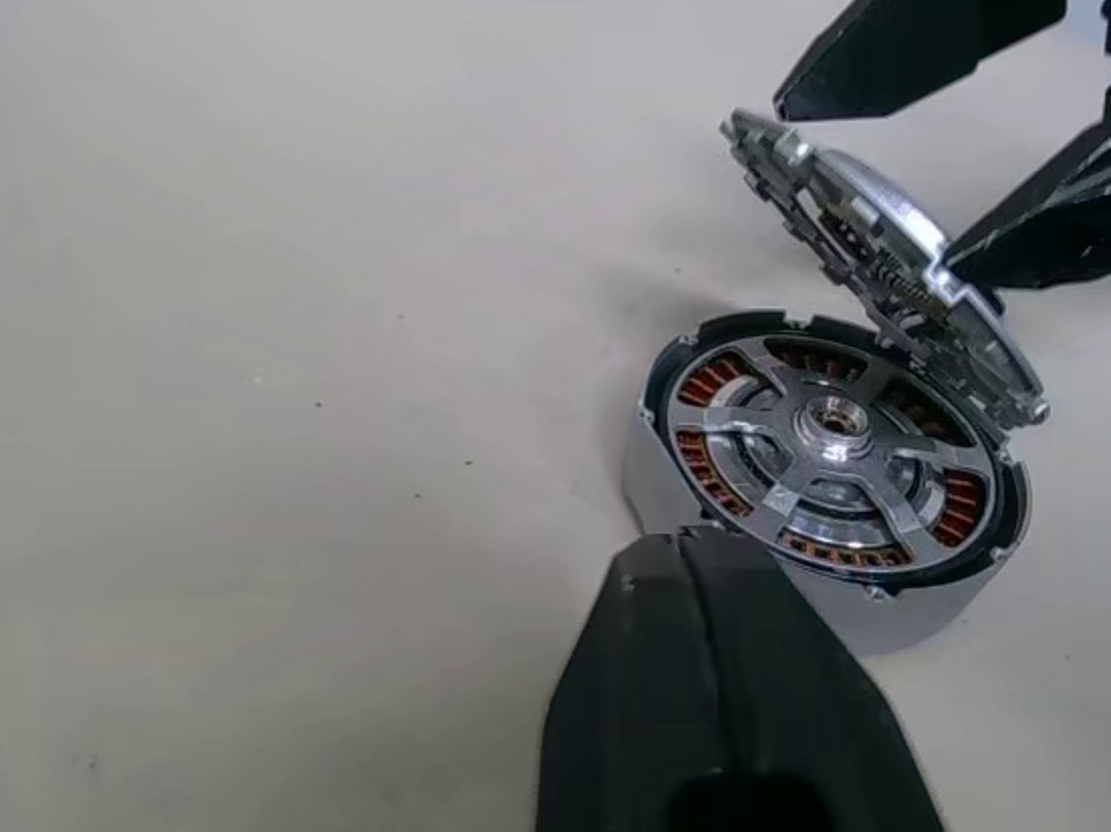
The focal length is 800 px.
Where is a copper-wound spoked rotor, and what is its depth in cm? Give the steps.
Location: (811, 442)
Opposite edges: (665, 404), (992, 506)
Apparent size = √((992 − 665)² + (506 − 404)²) = 343 px
Real size ≈ 6.4 cm
Depth = focal length × real size ÷ apparent size = 800 × 6.4 ÷ 343 = 14.9 cm
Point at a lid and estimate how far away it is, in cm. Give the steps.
Location: (878, 244)
Opposite edges: (767, 117), (1034, 423)
Apparent size = √((1034 − 767)² + (423 − 117)²) = 406 px
Real size ≈ 8.0 cm
Depth = focal length × real size ÷ apparent size = 800 × 8.0 ÷ 406 = 15.8 cm
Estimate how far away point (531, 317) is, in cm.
18.7
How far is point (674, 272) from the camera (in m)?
0.211
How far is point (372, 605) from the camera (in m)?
0.129
